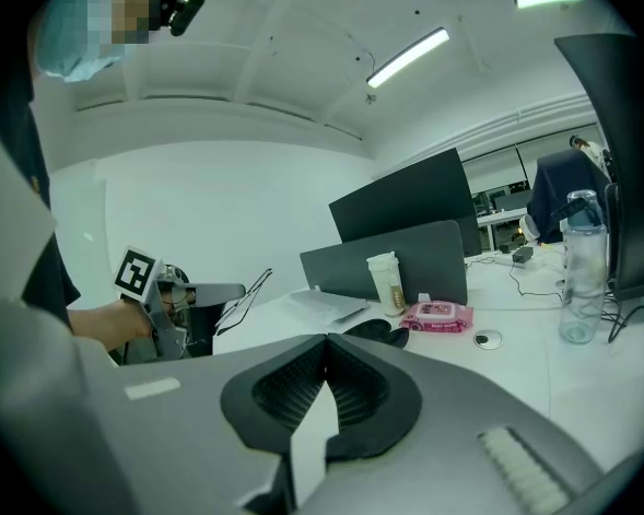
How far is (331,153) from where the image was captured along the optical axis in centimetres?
256.3

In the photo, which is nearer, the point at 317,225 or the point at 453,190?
the point at 453,190

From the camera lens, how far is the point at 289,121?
221.4 centimetres

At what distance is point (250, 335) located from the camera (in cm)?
59.6

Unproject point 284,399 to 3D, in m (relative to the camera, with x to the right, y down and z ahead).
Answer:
(-0.019, 0.071, 0.067)

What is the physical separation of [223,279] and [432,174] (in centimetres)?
171.7

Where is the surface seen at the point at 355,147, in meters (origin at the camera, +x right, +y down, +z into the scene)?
(0.702, -2.320, 3.025)

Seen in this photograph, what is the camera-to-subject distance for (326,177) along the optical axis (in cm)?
237.5

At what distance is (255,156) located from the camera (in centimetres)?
180.3

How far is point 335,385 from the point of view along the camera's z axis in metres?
0.092

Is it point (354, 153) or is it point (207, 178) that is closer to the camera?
point (207, 178)

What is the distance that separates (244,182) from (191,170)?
1.968 feet

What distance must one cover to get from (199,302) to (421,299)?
1.719 feet

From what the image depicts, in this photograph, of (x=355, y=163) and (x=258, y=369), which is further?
(x=355, y=163)

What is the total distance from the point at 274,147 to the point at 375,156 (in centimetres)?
222.2

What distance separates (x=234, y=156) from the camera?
1653mm

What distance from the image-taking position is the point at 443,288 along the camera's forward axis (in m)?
0.381

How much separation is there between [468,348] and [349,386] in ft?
1.121

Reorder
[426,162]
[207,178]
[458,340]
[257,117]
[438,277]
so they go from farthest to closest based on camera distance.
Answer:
[257,117] > [207,178] > [426,162] > [438,277] > [458,340]

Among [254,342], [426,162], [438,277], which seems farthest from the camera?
[254,342]

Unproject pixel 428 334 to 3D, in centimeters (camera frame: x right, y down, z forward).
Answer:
(25.5, 18.8, 33.8)

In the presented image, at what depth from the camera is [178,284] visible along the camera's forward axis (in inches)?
7.29

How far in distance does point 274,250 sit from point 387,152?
2963 mm
